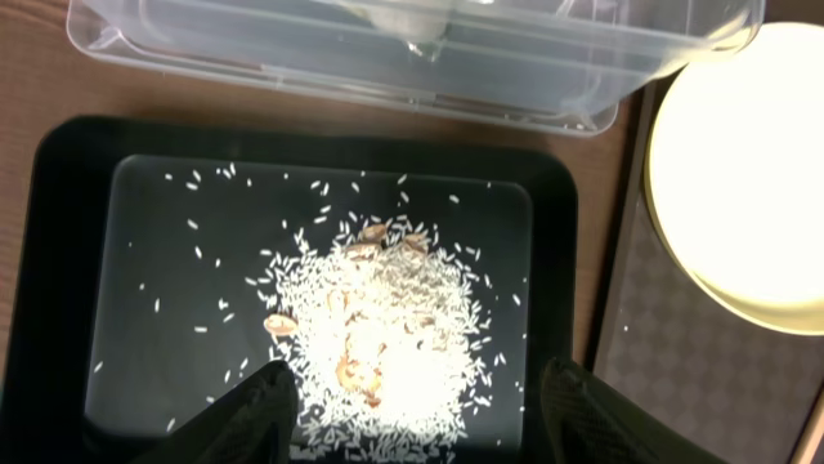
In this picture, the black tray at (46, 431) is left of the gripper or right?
left
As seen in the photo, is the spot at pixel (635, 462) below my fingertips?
yes
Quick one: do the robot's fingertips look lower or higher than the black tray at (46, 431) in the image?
higher
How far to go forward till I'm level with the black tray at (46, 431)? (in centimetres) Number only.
7.4
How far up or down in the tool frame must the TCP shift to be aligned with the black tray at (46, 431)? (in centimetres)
11.1 down
